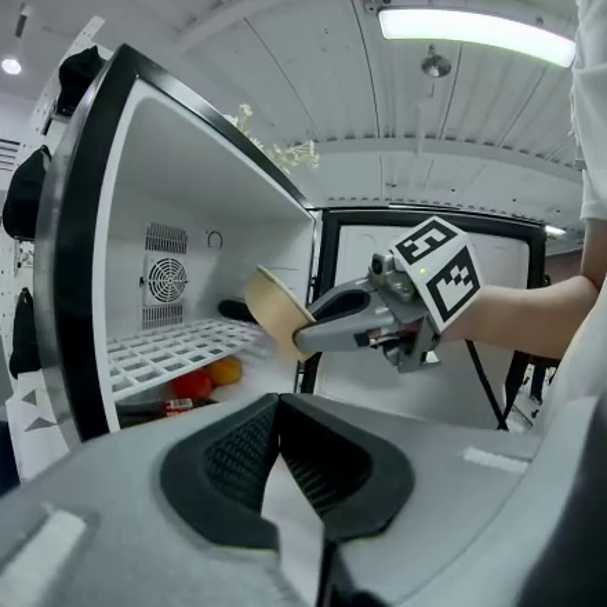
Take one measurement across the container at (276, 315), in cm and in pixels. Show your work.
True size ≈ 4.6 cm
Opposite edges: (264, 329), (297, 299)
Size in pixels = √((297 - 264)² + (329 - 299)²) = 45 px
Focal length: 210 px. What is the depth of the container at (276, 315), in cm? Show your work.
Distance = focal length · true size / size in pixels = 210 · 4.6 / 45 = 21.5 cm
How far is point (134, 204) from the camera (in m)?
0.282
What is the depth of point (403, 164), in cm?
244.9
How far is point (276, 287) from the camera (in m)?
0.217
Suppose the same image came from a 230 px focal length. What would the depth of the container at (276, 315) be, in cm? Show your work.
Distance = focal length · true size / size in pixels = 230 · 4.6 / 45 = 23.5 cm
